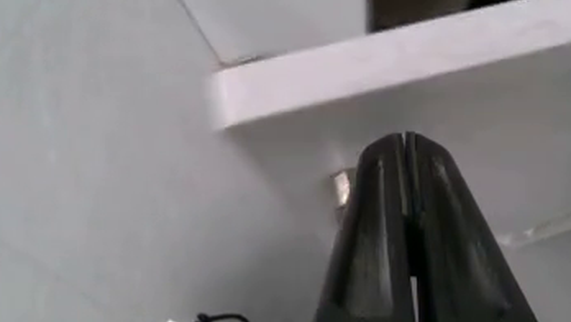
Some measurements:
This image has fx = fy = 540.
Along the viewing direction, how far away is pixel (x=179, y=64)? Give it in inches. Roughly 43.1 in
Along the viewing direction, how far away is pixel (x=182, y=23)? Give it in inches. Roughly 44.1 in
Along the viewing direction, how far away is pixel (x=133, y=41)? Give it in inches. Roughly 44.5 in
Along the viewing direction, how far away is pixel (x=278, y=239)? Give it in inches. Roughly 38.6 in
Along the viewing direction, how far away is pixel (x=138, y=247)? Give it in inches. Roughly 40.5 in
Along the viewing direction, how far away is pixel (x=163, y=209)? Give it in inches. Roughly 40.8 in
